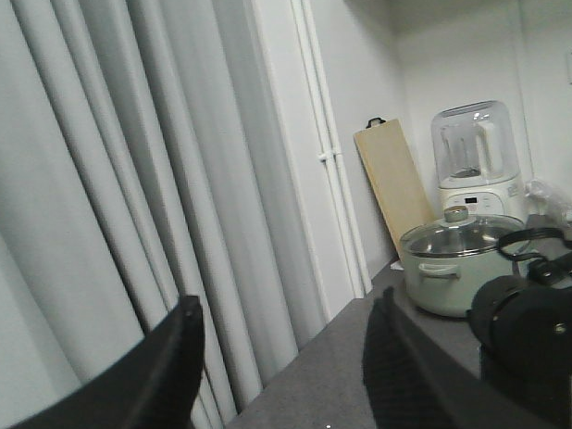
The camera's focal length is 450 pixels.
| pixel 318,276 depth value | 98 cm |
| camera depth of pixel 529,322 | 30 cm |
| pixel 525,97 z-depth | 127 cm |
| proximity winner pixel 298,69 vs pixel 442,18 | pixel 298,69 |
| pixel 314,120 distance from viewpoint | 101 cm |
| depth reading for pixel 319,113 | 101 cm |
